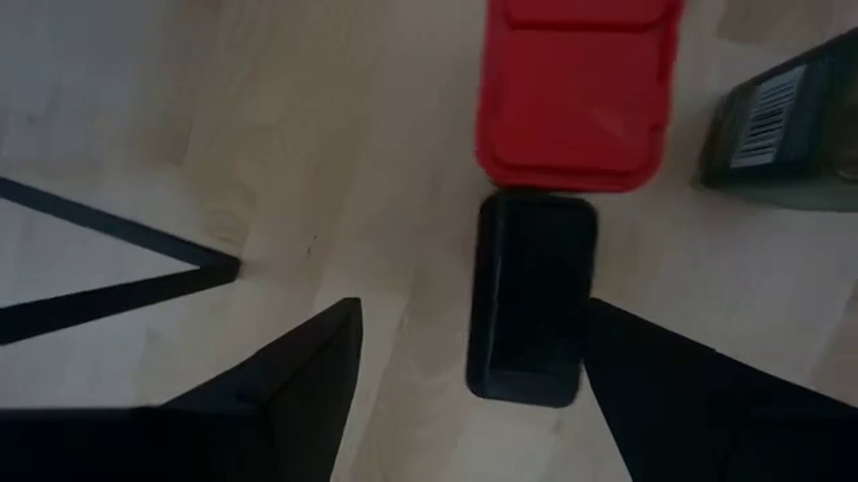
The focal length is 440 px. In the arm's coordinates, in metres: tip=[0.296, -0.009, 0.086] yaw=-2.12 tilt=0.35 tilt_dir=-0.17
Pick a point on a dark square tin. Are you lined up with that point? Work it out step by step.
Dark square tin: at (528, 301)
Spot straight below the gripper: (473, 315)
Offset right in the image ≈ 0.015 m
Offset up in the image ≈ 0.003 m
Image right, in the arm's axes = (cos(yaw), sin(yaw)) = (cos(-2.12), sin(-2.12)) = (-0.522, -0.853)
Image up, in the arm's axes = (-sin(yaw), cos(yaw)) = (0.853, -0.522)
Move = offset right × image right + offset up × image up = 0.015 × (-0.522, -0.853) + 0.003 × (0.853, -0.522) = (-0.005, -0.014) m
Goal = tip + move = (0.296, -0.009) + (-0.005, -0.014) = (0.291, -0.023) m
Length of the move = √((-0.005)² + (-0.014)²) = 0.015 m
Lined up (within 0.02 m)? 0.015 < 0.02, so yes
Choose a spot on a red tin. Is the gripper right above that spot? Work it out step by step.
Red tin: at (577, 87)
Spot straight below the gripper: (473, 315)
Offset right in the image ≈ 0.026 m
Offset up in the image ≈ 0.057 m
Image right, in the arm's axes = (cos(yaw), sin(yaw)) = (cos(-2.12), sin(-2.12)) = (-0.522, -0.853)
Image up, in the arm's axes = (-sin(yaw), cos(yaw)) = (0.853, -0.522)
Move = offset right × image right + offset up × image up = 0.026 × (-0.522, -0.853) + 0.057 × (0.853, -0.522) = (0.035, -0.052) m
Goal = tip + move = (0.296, -0.009) + (0.035, -0.052) = (0.331, -0.061) m
Length of the move = √(0.035² + (-0.052)²) = 0.063 m
Lined up (within 0.02 m)? 0.063 ≥ 0.02, so no
